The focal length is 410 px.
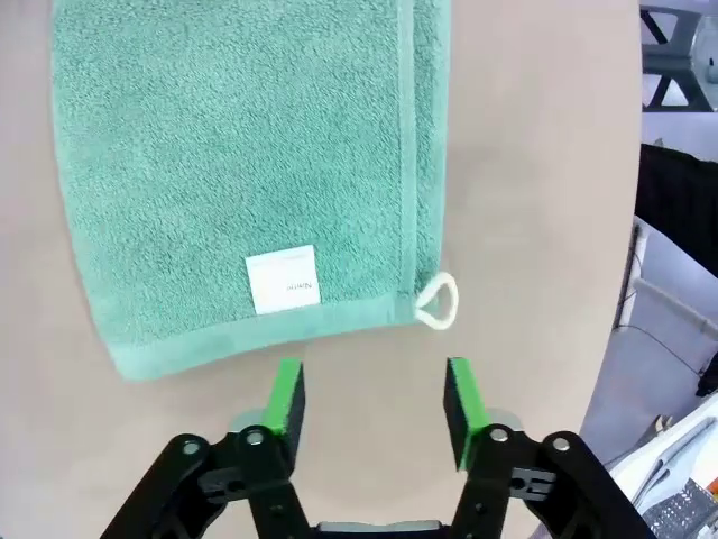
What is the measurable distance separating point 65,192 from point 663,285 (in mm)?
2140

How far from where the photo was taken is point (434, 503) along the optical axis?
314 mm

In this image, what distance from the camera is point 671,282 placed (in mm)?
1589

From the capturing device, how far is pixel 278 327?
20.5 centimetres

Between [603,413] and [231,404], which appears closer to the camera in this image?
[231,404]

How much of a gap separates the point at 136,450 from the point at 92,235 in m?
0.143

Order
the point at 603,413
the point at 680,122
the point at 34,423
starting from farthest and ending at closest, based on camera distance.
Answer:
the point at 603,413
the point at 680,122
the point at 34,423

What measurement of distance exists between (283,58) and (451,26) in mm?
83

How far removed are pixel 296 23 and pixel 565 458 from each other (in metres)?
0.189

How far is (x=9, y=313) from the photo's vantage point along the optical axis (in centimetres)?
16.5

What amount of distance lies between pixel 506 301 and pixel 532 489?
0.161 meters

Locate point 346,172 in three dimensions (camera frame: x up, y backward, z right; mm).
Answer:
(48, -185, -7)

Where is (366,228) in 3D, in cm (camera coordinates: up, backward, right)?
(2.3, -19.9, 0.3)

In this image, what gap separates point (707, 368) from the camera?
203.3 centimetres

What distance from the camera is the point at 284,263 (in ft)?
0.637

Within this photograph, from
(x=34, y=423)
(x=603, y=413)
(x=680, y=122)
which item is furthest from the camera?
(x=603, y=413)

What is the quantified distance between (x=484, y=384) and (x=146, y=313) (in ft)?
0.709

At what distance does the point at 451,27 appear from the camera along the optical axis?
169 millimetres

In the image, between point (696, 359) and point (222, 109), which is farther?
point (696, 359)

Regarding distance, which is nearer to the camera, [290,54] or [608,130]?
[290,54]

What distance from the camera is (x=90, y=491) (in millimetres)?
223

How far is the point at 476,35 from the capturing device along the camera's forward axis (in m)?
0.174

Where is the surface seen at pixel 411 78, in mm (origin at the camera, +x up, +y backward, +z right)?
(93, -175, 24)
